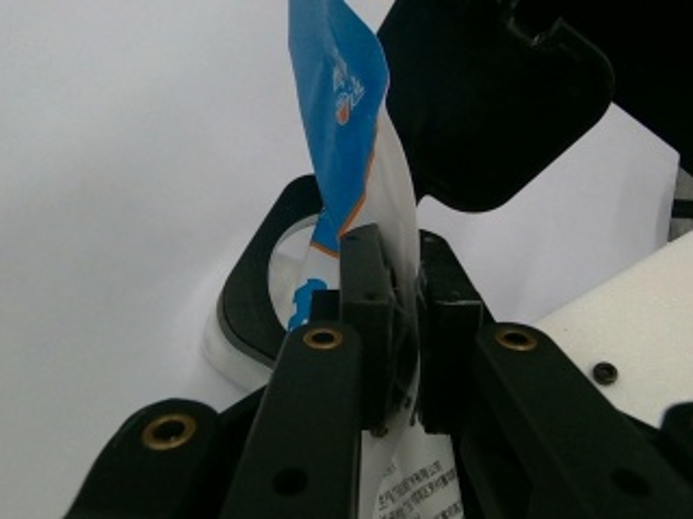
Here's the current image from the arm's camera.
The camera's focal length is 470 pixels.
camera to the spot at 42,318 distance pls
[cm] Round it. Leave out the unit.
20
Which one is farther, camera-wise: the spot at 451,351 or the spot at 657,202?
spot at 657,202
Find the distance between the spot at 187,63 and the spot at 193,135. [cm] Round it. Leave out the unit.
5
